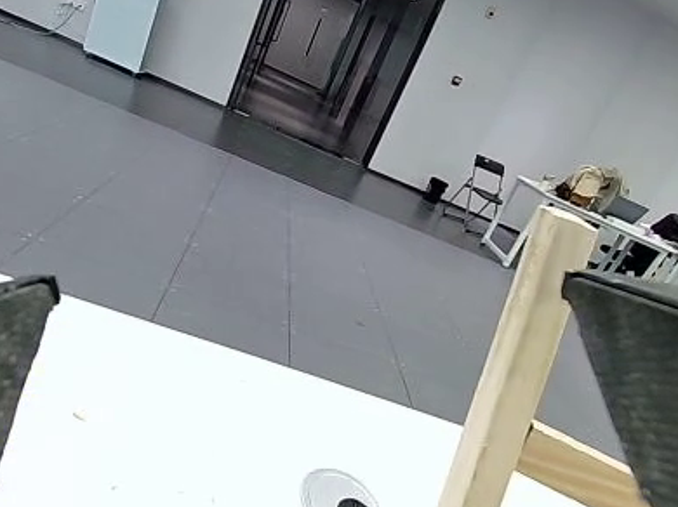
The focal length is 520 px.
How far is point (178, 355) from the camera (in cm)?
42.4
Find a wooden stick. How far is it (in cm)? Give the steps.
Position in the image: (515, 393)
Edges: (466, 420), (523, 439)
Size in pixels = sqrt((523 - 466)^2 + (439 - 420)^2) = 60 px
Physical size: about 2.5 cm
Depth = focal length * physical size / size in pixels = 520 * 2.5 / 60 = 21.7 cm
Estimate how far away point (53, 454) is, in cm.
29.7
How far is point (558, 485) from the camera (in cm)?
25.5
